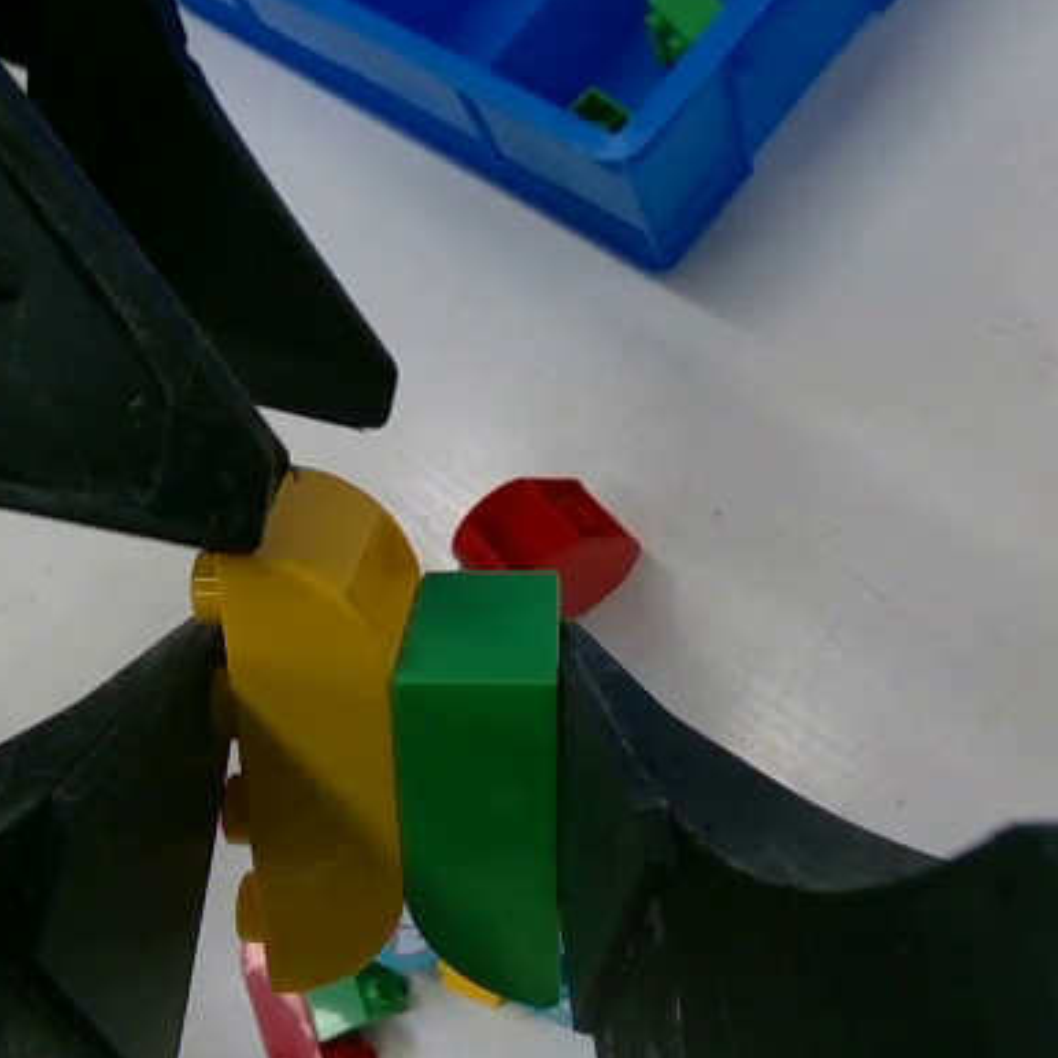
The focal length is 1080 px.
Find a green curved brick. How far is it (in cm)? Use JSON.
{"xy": [478, 667], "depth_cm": 12.5}
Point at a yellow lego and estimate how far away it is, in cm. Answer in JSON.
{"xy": [308, 612], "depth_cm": 12.3}
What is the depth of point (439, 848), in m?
0.13
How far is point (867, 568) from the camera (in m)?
0.35
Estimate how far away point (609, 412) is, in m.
0.41
